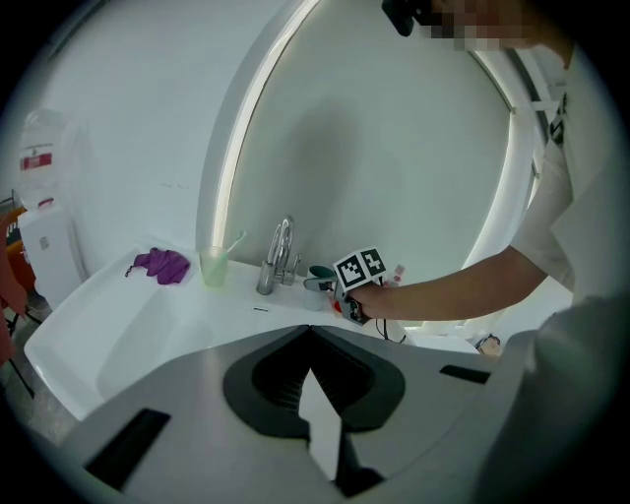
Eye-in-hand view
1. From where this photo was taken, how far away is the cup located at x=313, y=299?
0.455 m.
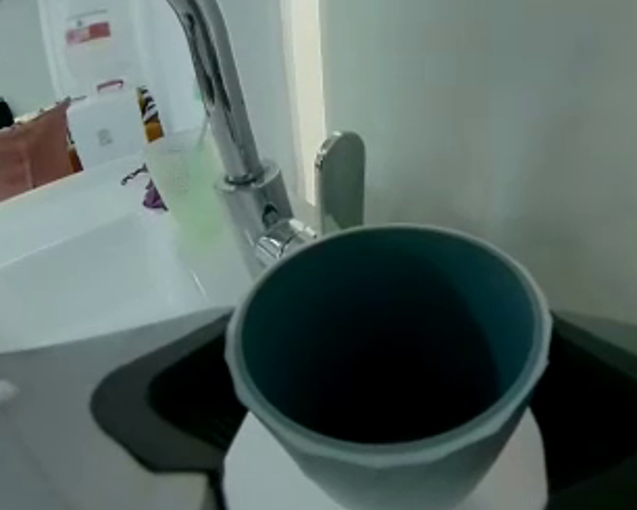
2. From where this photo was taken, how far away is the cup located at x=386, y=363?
0.121 m.
